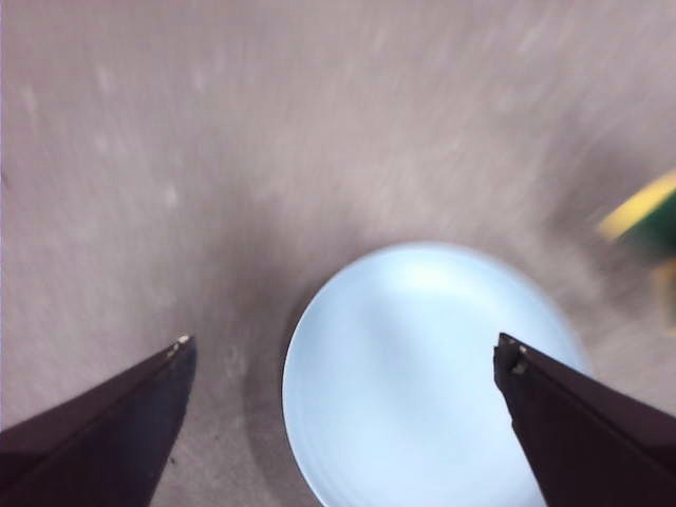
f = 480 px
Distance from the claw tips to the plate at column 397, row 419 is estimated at 22 centimeters.
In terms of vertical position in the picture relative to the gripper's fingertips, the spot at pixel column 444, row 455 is further down.
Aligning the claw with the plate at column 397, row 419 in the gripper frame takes 4 centimeters to the right and 15 centimeters down.
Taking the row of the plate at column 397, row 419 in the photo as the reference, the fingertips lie above it.
